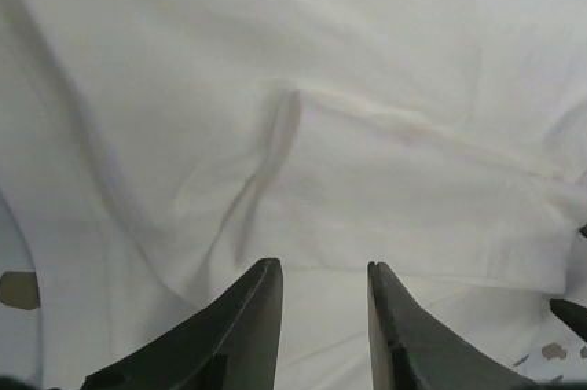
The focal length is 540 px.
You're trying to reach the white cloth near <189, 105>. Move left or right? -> left
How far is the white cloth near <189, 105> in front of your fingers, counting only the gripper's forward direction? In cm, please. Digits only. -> 6.3
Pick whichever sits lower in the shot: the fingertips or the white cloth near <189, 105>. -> the fingertips
